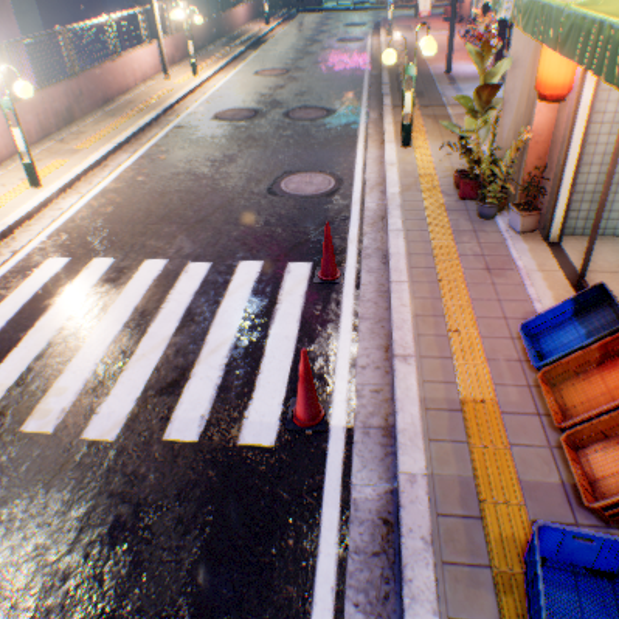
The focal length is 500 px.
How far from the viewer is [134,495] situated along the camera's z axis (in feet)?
14.5

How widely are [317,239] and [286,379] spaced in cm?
300

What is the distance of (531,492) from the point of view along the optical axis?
4.00m

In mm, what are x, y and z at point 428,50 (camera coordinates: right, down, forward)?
(2230, -4849, 8746)

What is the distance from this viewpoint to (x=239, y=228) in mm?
8142

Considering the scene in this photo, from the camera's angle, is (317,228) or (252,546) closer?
(252,546)

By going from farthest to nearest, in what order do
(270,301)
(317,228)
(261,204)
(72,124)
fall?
(72,124) → (261,204) → (317,228) → (270,301)

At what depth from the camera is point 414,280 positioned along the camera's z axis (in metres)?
6.35

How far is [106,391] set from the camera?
5385 mm

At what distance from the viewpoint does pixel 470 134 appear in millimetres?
7216

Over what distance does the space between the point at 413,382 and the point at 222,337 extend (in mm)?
2321

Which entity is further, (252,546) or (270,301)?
(270,301)

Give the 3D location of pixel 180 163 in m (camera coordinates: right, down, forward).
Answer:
(-2.84, -3.26, 10.72)

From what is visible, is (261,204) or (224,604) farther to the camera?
(261,204)

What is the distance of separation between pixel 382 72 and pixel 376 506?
15857 millimetres

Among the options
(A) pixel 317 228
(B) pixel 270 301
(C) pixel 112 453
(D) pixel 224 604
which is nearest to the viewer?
(D) pixel 224 604

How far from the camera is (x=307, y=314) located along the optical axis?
6250mm

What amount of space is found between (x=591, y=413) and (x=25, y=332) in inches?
244

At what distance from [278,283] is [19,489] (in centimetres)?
365

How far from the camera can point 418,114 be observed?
1222 centimetres

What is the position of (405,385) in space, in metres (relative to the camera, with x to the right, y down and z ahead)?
(0.94, 0.71, 4.94)

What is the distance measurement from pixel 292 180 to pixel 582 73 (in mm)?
5443

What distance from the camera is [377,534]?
4.02 metres
